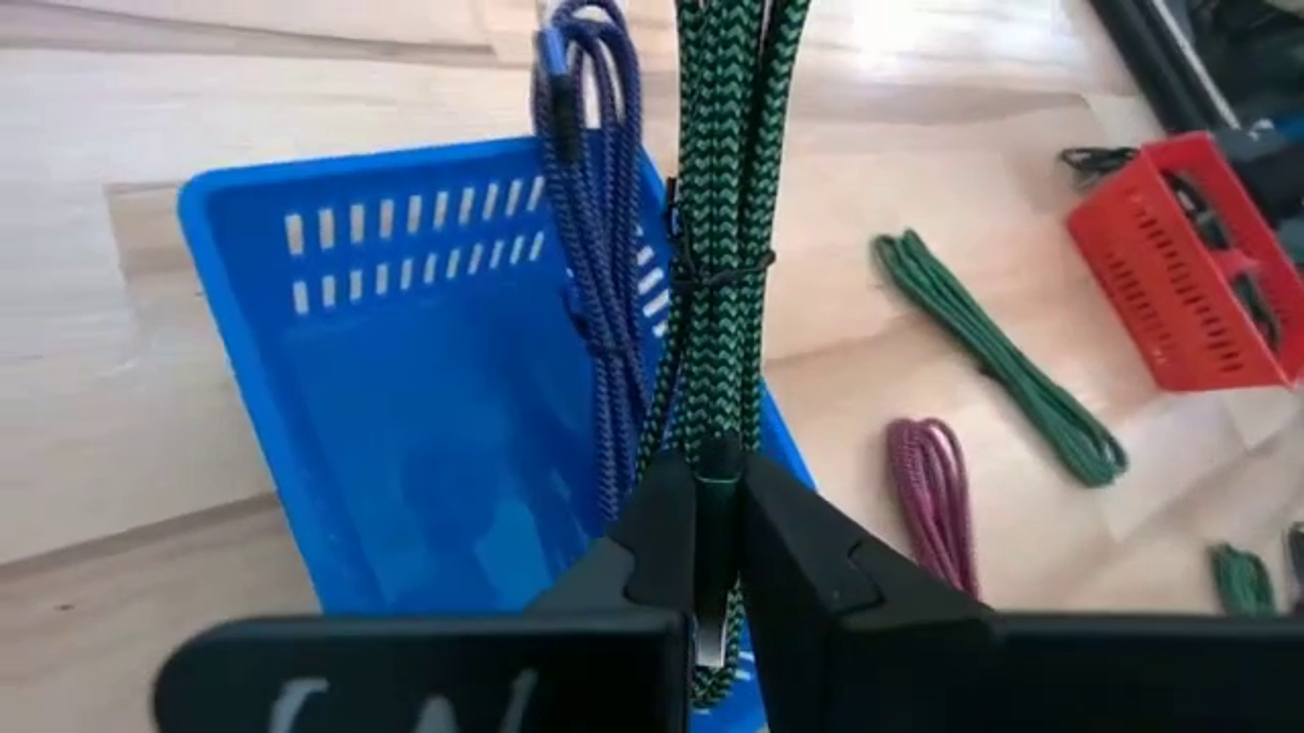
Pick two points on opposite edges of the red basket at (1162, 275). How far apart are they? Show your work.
Physical size ≈ 13.8 cm
Opposite edges: (1131, 164), (1259, 384)
Size in the image = sqrt((1259 - 1131)^2 + (384 - 164)^2) = 255 px
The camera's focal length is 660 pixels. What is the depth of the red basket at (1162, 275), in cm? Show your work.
Depth = focal length * physical size / size in the image = 660 * 13.8 / 255 = 35.7 cm
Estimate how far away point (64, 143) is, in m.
0.170
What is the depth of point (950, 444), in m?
0.271
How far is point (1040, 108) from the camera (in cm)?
46.3
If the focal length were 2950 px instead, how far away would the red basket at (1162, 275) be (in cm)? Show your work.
Depth = focal length * physical size / size in the image = 2950 * 13.8 / 255 = 159.6 cm
